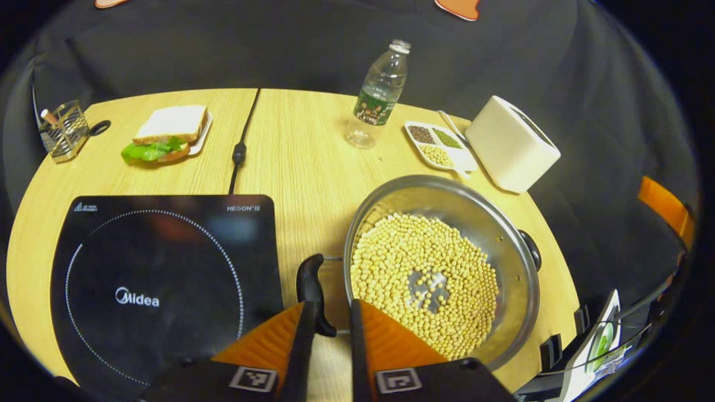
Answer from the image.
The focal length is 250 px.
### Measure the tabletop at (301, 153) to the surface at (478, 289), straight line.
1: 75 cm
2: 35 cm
2

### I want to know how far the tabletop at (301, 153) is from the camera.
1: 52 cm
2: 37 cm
2

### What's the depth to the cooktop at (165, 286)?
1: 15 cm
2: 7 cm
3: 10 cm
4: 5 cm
1

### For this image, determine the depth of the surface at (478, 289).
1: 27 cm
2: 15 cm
1

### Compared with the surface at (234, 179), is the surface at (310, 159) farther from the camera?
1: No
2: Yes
2

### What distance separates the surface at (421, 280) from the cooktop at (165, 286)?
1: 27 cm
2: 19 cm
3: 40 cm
1

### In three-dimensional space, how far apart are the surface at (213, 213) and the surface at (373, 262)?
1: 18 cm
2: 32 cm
1

